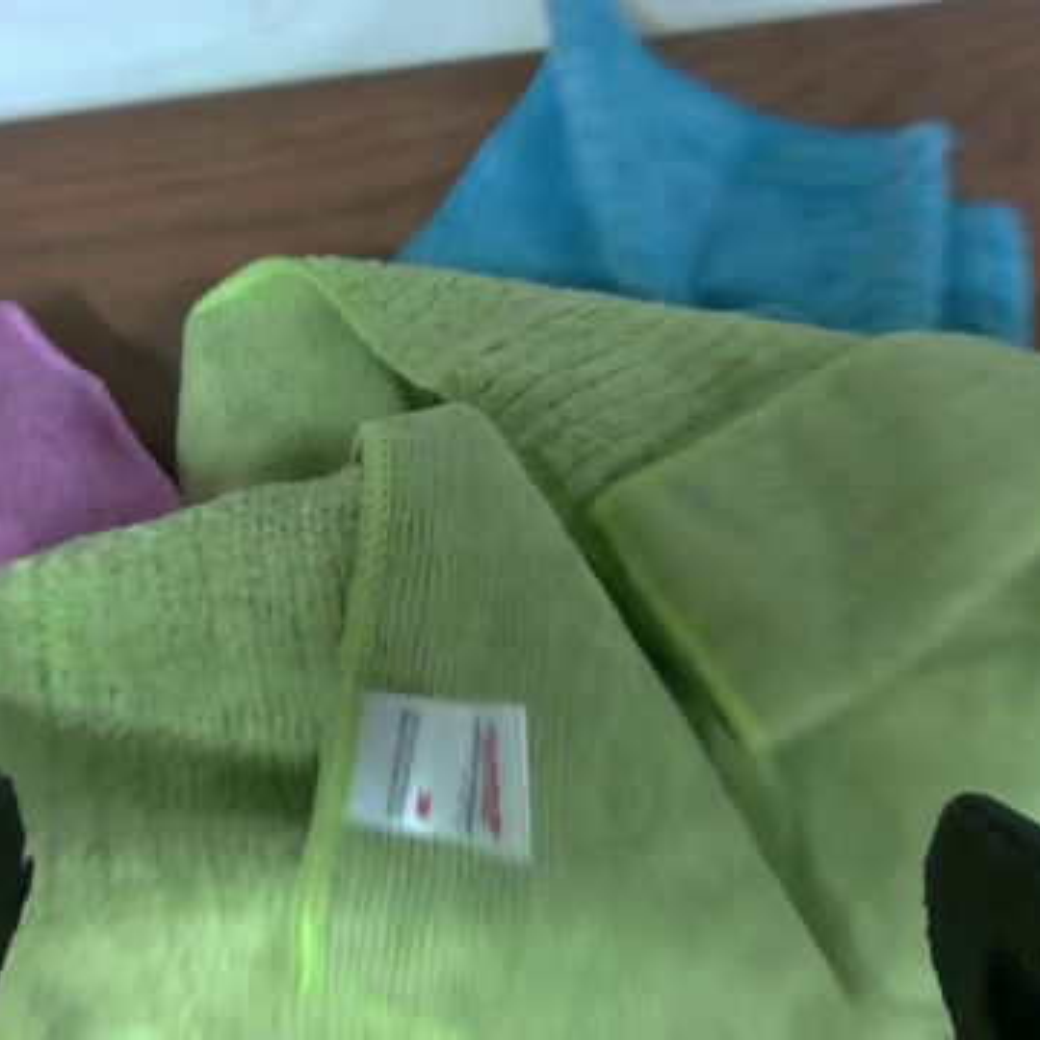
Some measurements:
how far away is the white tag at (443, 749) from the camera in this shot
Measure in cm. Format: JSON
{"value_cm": 15.0}
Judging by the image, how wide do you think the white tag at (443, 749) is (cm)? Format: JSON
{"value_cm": 2.7}
